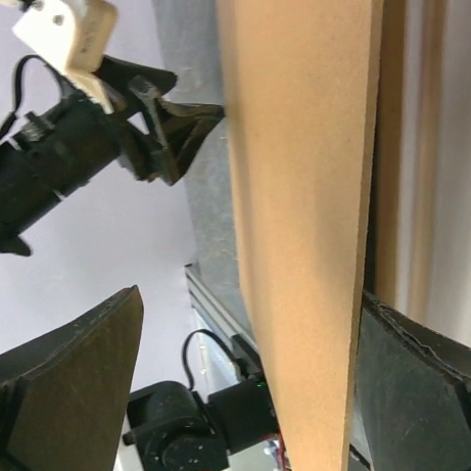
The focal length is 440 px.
how far is the hand from the brown board near (322,163) at the finger tips
Answer: 5.1 centimetres
